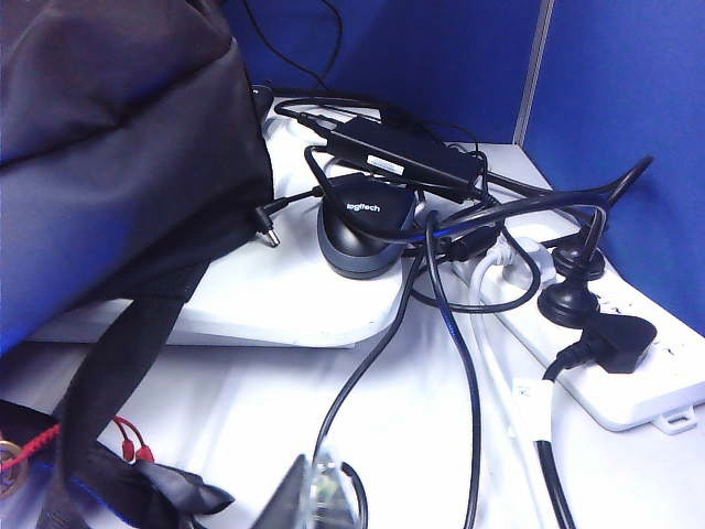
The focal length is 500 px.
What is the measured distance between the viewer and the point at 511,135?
2.266ft

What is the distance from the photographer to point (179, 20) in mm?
214

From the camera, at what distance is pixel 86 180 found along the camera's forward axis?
0.21 meters

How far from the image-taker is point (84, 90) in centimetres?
21.0

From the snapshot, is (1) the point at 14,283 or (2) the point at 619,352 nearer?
(1) the point at 14,283

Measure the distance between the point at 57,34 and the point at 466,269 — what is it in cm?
28.2

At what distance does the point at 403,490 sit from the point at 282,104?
1.451ft

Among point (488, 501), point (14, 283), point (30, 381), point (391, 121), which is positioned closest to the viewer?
point (14, 283)

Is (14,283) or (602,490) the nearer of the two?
(14,283)

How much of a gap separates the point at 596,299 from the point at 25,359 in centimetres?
34.7

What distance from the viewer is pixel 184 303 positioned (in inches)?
10.40

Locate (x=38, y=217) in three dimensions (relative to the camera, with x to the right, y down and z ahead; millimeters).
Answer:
(-126, -18, 198)

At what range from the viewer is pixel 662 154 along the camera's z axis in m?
0.37

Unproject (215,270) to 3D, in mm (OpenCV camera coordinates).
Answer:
(-84, 4, 292)

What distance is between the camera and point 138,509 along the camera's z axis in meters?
0.19

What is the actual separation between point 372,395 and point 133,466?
131 mm

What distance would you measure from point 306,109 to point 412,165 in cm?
23.2

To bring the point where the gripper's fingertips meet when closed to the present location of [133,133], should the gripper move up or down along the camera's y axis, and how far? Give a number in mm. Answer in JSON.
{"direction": "up", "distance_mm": 93}

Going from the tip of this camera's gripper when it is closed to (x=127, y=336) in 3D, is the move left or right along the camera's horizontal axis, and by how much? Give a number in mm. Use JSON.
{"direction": "left", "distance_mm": 96}

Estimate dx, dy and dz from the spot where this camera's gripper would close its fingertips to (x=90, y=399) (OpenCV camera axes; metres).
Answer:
(-0.092, 0.014, 0.094)

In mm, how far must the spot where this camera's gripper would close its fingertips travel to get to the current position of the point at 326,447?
168

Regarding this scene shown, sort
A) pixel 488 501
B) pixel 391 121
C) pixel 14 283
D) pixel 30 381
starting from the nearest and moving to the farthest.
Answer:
pixel 14 283 → pixel 488 501 → pixel 30 381 → pixel 391 121

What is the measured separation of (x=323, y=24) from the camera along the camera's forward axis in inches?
24.54

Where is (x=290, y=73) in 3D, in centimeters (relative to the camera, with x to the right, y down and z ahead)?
(-9.0, -24.8, 65.6)

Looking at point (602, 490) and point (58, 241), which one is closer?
point (58, 241)

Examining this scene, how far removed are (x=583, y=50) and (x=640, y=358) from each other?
1.193ft

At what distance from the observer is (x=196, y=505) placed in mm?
204
